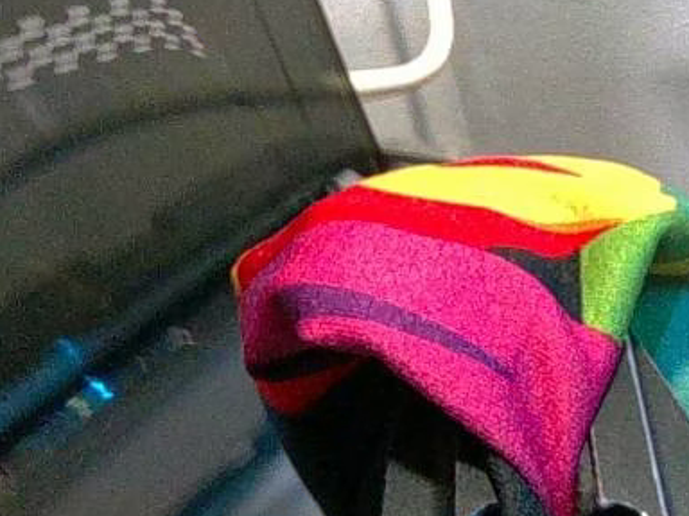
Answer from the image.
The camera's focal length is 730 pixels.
How far away from the viewer does the garment seen at (444, 300) sit (mm)? Tell me briefly.
=> Around 76 mm.
What is the distance between the camera and point (619, 42) (mm)? Tell me briefly.
=> Estimated at 677 mm.
Say the depth of point (655, 257). In mm, please. Tell me briefly.
=> 96 mm from the camera.
Find the distance between point (666, 255) and the camera. In mm, please. Tell me briefly.
=> Somewhere near 98 mm.
Assess if point (323, 369) is at a larger distance from the camera than point (275, 6). (Y/N)
=> N
I'd like the distance from the camera to point (366, 237). In mm, please. Tell me briefly.
=> Point (366, 237) sits about 83 mm away.
what depth is point (427, 267) at
In mm, please. Tell me briefly.
=> The camera is 79 mm from point (427, 267).
